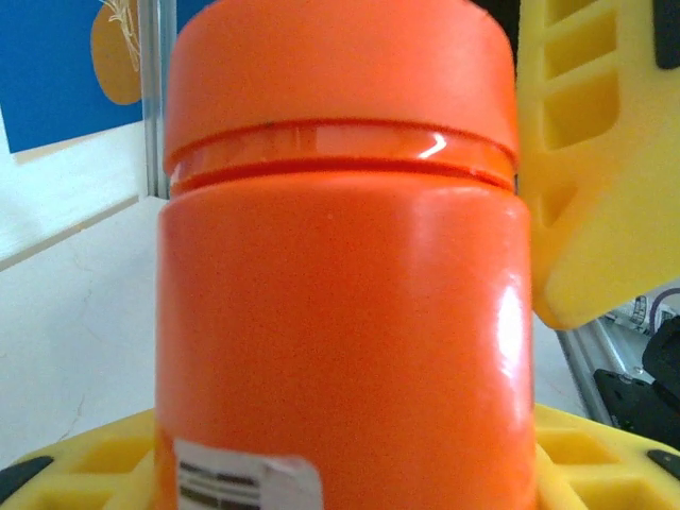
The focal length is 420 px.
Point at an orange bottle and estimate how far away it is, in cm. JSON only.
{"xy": [345, 300], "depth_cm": 4.8}
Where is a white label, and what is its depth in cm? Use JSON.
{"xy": [216, 478], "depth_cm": 5.1}
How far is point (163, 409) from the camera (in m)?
0.057
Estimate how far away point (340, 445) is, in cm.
4.8
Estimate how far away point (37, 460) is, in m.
0.061
